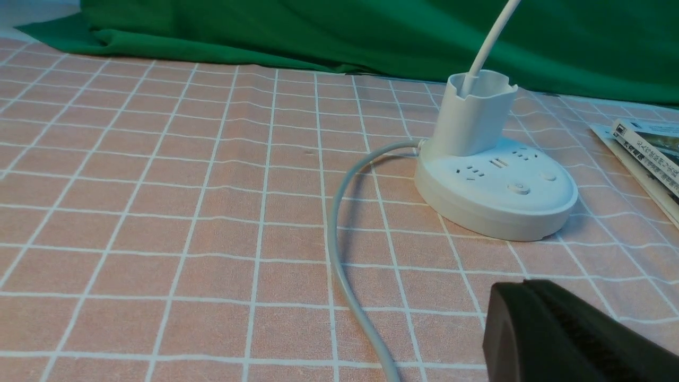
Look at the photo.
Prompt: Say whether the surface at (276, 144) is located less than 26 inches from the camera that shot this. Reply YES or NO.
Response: YES.

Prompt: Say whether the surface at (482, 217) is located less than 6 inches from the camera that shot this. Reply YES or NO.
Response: NO.

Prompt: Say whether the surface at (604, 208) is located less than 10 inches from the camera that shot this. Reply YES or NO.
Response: NO.

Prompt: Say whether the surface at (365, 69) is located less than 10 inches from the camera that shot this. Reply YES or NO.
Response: NO.

